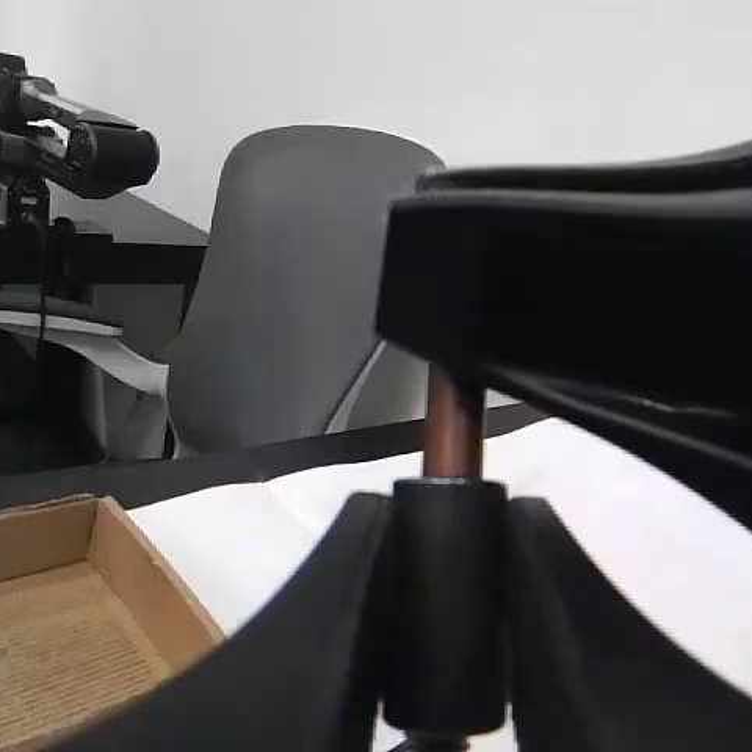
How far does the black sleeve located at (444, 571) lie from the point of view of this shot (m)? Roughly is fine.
0.11 m.
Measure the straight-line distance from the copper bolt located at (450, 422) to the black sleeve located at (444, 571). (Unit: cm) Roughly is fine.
2 cm.
